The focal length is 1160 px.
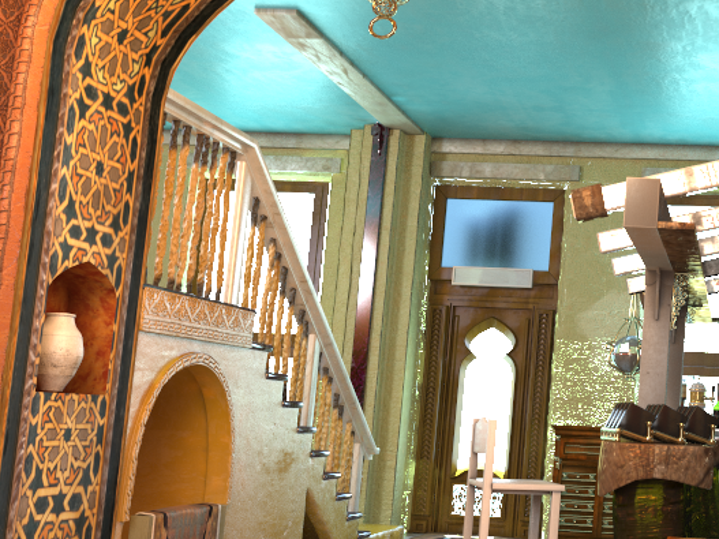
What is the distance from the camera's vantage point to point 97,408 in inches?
256

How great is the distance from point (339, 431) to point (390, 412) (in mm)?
2552

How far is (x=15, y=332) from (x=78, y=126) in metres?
1.07

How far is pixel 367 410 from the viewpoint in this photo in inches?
501

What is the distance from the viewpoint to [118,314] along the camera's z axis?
664 cm

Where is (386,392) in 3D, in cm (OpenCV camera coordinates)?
(35, 134, 1291)

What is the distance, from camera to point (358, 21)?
968 centimetres

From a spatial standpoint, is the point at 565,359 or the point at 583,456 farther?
the point at 565,359

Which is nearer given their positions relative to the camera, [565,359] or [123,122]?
[123,122]

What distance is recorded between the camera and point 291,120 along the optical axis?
1335cm

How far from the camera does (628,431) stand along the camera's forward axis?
615 cm

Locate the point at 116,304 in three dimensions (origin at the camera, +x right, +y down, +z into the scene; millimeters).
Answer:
(-1221, 190, 6620)

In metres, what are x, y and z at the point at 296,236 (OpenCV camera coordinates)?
(-0.67, -0.37, 13.97)

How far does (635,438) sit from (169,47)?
133 inches

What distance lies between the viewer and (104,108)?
6414 millimetres

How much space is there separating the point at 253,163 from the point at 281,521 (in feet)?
8.79

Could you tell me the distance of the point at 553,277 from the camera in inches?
510

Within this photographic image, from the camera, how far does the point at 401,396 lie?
12.8 metres

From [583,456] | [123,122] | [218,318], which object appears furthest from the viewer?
[583,456]

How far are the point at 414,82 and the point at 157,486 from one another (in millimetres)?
4790

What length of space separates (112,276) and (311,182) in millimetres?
7571

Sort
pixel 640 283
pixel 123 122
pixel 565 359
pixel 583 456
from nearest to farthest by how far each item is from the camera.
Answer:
pixel 123 122, pixel 640 283, pixel 583 456, pixel 565 359

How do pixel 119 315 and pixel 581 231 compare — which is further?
pixel 581 231
